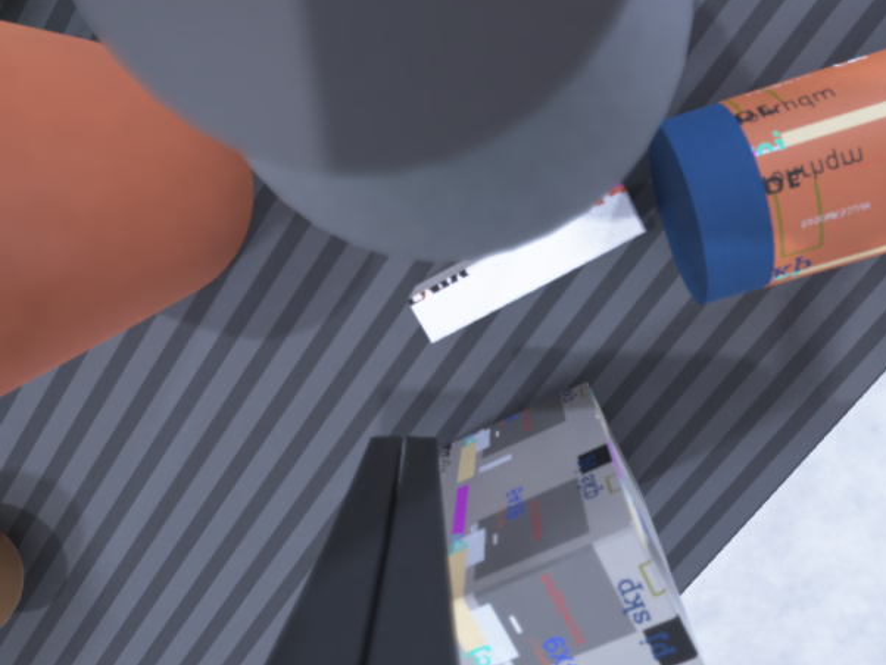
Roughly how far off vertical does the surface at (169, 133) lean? 0 degrees.
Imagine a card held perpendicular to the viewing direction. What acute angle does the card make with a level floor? 16 degrees.
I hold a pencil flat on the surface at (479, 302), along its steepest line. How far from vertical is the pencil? 90 degrees.
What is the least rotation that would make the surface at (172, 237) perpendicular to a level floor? 0 degrees.
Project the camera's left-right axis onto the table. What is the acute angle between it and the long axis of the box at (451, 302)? 29 degrees.
